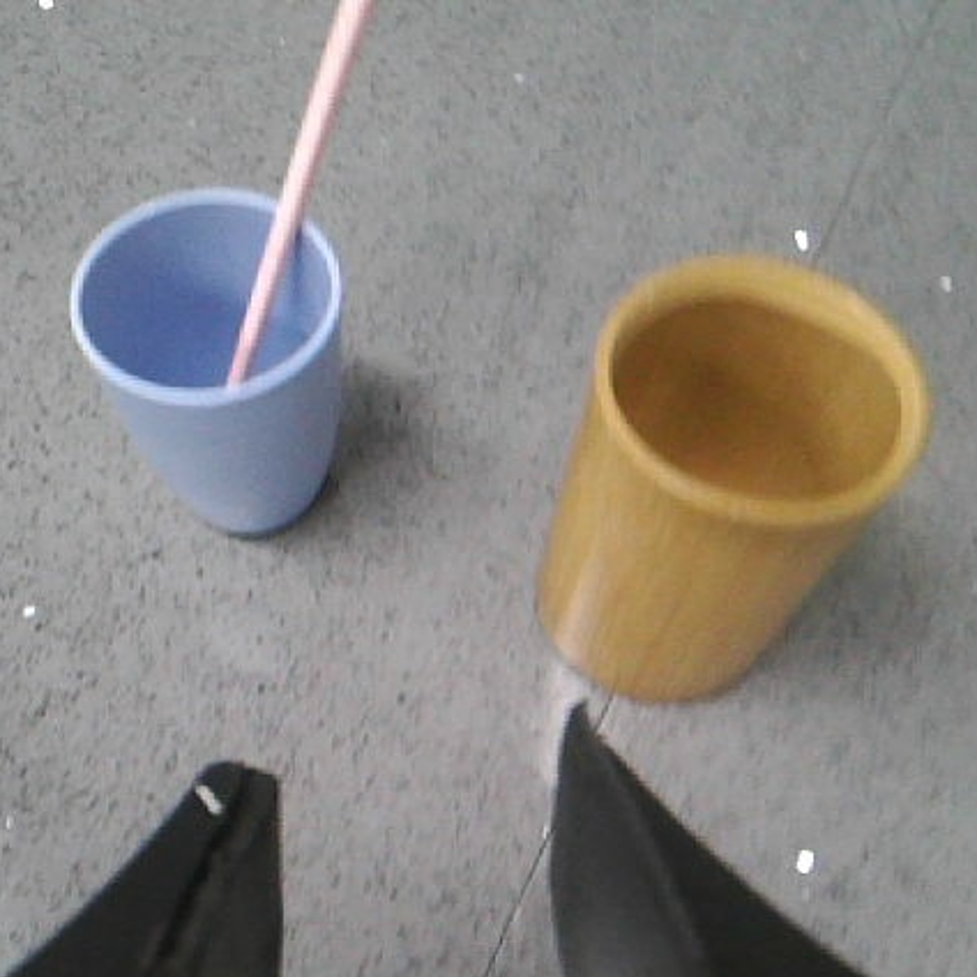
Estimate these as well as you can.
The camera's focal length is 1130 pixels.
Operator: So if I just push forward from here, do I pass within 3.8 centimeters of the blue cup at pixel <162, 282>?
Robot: No.
